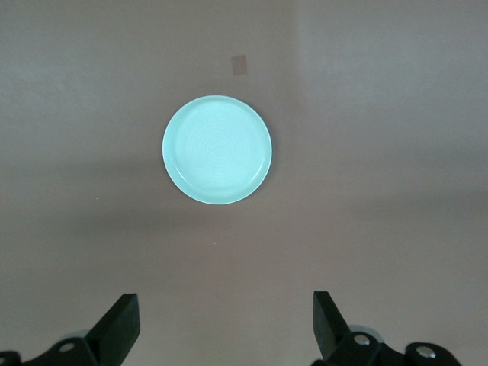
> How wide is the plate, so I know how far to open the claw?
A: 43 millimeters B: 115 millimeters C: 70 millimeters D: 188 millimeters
D
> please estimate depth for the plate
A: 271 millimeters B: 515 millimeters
B
